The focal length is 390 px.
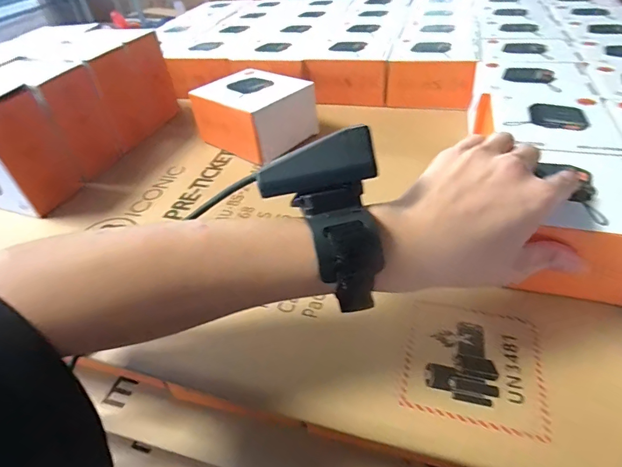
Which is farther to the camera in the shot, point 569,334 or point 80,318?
point 569,334

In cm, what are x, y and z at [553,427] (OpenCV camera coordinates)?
(13.6, 10.8, 22.0)

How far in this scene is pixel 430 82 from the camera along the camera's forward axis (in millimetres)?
501

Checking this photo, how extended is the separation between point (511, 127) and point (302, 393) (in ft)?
0.929

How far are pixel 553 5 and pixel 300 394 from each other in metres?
0.745

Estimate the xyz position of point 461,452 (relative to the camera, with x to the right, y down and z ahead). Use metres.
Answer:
(0.083, 0.121, 0.218)

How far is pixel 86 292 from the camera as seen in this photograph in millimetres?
193

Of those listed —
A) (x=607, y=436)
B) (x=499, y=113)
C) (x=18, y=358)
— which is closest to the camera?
(x=18, y=358)

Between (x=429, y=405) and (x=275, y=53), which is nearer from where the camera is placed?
(x=429, y=405)

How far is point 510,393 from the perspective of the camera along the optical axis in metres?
0.236

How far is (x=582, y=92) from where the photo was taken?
38.9 centimetres

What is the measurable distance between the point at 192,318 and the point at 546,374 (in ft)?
0.713

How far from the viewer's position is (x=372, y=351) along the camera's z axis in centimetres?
26.5

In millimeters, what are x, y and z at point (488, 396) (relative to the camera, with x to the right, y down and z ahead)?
(107, 98, 236)

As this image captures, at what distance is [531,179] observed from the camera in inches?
8.61

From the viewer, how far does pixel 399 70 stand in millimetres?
505

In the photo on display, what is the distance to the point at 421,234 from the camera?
22.1cm

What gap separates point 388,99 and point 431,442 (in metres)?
0.430

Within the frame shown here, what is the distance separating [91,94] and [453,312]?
1.434 ft

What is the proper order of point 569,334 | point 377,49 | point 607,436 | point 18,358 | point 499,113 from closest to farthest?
point 18,358 < point 607,436 < point 569,334 < point 499,113 < point 377,49

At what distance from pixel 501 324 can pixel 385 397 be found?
0.099 metres

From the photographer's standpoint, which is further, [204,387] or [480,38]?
[480,38]

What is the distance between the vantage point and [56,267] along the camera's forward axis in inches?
7.65
